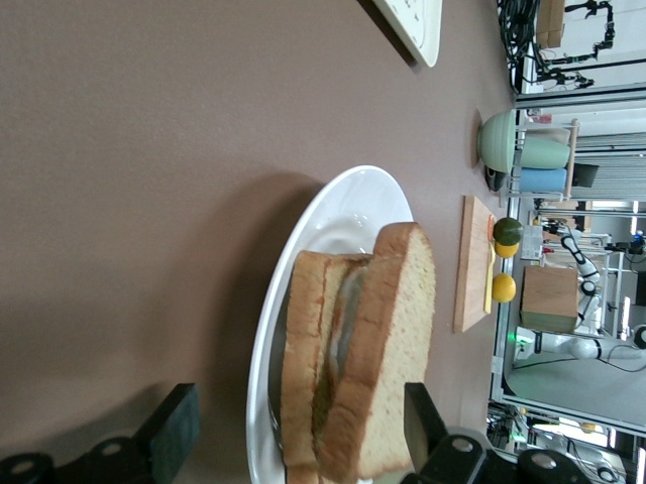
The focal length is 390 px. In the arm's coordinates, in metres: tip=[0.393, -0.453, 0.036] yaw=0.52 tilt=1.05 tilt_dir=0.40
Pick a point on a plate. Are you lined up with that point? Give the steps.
Plate: at (343, 203)
Where the gripper would land if lowered vertically: (228, 370)
Offset right in the image: about 0.081 m
Offset up in the image: about 0.072 m
Image right, in the arm's axes = (cos(yaw), sin(yaw)) = (cos(0.52), sin(0.52)) = (0.868, 0.497)
Image up, in the arm's axes = (-sin(yaw), cos(yaw)) = (-0.497, 0.868)
Move = offset right * image right + offset up * image up = 0.081 * (0.868, 0.497) + 0.072 * (-0.497, 0.868) = (0.035, 0.103) m
Goal = tip + move = (0.393, -0.453) + (0.035, 0.103) = (0.428, -0.350) m
Distance to move = sqrt(0.035^2 + 0.103^2) = 0.109 m
Lined up (within 0.02 m)? 0.109 >= 0.02, so no
